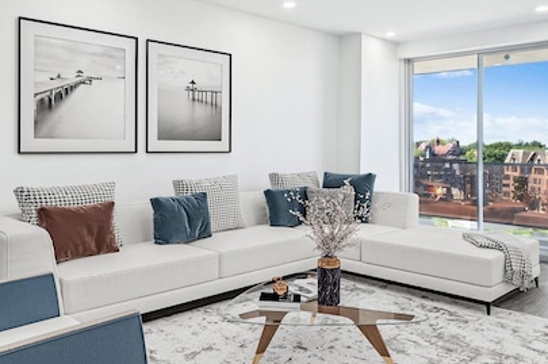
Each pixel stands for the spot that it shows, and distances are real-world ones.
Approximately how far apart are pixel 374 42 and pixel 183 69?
9.42ft

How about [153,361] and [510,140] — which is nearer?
[153,361]

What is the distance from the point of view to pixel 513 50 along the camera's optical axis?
21.5 feet

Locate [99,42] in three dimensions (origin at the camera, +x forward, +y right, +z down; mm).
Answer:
(4283, -1424, -1132)

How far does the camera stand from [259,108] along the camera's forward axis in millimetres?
5775

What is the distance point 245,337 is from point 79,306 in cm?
105

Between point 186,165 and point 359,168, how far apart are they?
7.96 feet

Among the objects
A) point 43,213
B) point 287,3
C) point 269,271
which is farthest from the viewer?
point 287,3

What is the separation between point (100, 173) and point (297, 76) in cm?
278

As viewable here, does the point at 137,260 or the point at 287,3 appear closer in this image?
the point at 137,260

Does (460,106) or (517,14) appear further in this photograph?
(460,106)

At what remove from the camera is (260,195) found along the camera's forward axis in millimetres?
5320

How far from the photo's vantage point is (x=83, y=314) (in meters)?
3.14

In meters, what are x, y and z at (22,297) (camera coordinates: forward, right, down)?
(2.24, -1.11, 0.51)

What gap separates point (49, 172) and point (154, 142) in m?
1.01

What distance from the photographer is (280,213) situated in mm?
5093

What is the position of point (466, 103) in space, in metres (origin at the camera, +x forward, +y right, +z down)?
(6.98, 2.40, -0.98)

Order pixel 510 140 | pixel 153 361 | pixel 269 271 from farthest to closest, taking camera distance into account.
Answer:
1. pixel 510 140
2. pixel 269 271
3. pixel 153 361

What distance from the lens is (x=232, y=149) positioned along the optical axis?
5469 mm

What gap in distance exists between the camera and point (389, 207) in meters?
5.56

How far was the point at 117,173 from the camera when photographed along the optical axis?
14.6ft

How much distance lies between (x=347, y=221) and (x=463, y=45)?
4.38 metres

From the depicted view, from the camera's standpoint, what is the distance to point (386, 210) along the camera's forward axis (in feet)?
18.3
